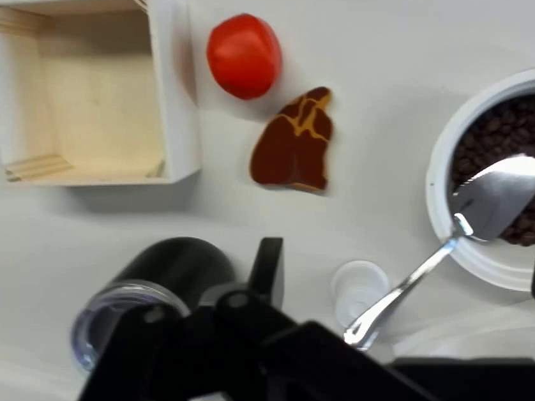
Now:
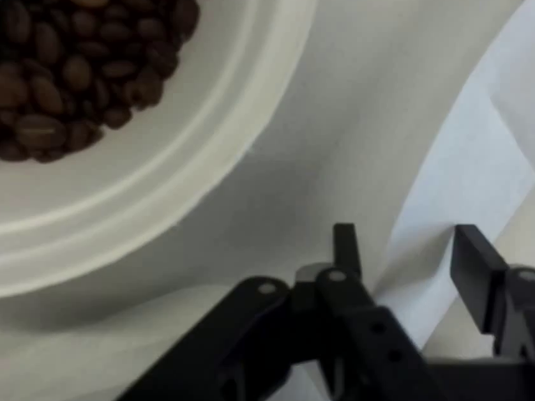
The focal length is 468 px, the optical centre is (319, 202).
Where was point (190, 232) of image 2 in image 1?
out of view
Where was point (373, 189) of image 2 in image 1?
out of view
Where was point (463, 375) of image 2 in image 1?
on the gripper
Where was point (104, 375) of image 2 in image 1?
out of view
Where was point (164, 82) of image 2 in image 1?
out of view
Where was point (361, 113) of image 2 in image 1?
out of view
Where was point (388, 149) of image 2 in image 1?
out of view
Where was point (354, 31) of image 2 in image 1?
out of view
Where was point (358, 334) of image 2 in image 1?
on the gripper
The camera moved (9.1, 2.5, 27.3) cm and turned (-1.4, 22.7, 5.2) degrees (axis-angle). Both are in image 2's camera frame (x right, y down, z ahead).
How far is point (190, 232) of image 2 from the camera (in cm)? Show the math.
Match in image 1: out of view, so can't triangulate
Depth by eye: about 16.3 cm
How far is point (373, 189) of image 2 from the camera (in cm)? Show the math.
Match in image 1: out of view, so can't triangulate
Depth by eye: about 17.8 cm
